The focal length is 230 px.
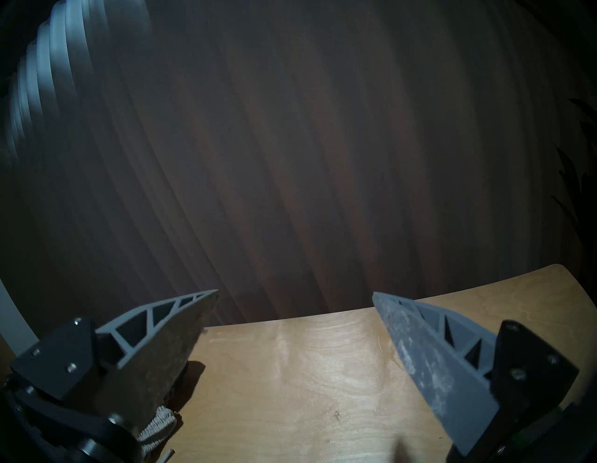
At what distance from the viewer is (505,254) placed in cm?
78.6

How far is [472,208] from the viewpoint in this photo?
74.8 centimetres

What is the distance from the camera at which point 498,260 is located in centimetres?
80.3

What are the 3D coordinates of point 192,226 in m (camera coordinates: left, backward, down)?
(0.490, -1.057, -0.016)

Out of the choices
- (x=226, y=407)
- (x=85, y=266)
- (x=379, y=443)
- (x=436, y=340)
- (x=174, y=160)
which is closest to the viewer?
(x=436, y=340)

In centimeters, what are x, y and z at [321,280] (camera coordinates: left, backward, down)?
(-12.0, -102.7, 22.9)

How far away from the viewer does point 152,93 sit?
2.749ft

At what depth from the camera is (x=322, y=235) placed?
0.931 metres

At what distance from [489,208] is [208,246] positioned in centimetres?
119.3

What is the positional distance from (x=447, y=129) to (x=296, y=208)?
0.597m

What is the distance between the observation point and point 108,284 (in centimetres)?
139.8

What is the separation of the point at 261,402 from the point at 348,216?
687 millimetres

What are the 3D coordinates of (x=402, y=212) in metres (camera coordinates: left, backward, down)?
(-0.394, -0.816, -0.066)

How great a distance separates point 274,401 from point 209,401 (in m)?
0.124

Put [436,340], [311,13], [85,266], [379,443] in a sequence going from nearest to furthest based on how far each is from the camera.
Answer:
[436,340] → [379,443] → [311,13] → [85,266]

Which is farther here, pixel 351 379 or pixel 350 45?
pixel 350 45

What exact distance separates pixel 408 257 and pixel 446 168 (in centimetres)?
36.3

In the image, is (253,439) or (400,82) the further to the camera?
(400,82)

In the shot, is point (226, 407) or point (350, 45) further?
point (350, 45)

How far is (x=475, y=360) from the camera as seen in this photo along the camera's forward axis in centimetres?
6.0

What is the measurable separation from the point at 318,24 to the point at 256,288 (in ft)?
3.624

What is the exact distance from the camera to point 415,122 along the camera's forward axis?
0.681m

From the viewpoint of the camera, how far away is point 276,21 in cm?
64.6
